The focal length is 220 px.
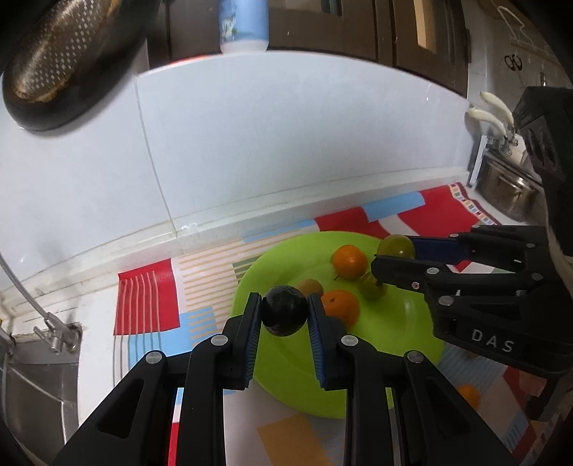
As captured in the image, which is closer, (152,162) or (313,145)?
(152,162)

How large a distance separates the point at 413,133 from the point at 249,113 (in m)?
0.293

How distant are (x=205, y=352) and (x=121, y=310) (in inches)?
8.46

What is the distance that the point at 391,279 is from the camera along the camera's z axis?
0.122 m

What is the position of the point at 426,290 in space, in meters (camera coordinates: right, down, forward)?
(0.071, 0.023, 0.091)

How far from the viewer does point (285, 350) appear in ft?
0.583

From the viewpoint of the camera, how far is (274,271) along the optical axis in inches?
9.49

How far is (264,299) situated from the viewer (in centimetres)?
11.1

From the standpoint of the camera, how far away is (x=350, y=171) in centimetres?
31.4

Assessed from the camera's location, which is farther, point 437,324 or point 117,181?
point 117,181

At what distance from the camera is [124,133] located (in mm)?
168

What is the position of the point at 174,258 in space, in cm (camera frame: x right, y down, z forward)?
(-14.3, 1.9, 26.2)

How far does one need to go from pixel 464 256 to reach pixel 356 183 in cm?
24.1

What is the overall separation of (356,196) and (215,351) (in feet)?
1.024

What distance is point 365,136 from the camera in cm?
28.3

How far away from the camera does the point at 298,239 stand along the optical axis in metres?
0.272

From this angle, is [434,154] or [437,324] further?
[434,154]

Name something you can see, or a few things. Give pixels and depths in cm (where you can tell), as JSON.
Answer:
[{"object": "dark plum", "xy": [284, 314], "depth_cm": 10.4}, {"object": "small green fruit", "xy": [372, 286], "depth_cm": 20.7}, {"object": "small brownish fruit", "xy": [311, 285], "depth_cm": 21.0}, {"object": "small orange fruit", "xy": [468, 394]}, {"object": "green plate", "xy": [394, 341], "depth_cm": 17.7}]
